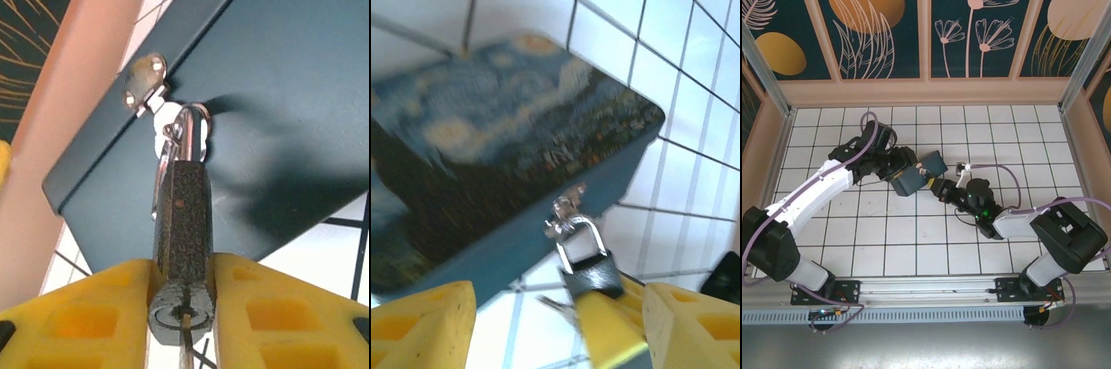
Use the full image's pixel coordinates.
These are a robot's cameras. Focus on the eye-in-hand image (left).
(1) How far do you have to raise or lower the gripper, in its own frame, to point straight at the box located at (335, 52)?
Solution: up by 0.047 metres
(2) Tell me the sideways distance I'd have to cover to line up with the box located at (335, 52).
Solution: right by 0.036 metres
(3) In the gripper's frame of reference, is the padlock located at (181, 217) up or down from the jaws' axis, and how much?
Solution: up by 0.022 metres
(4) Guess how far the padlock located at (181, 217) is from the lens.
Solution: 0.079 metres
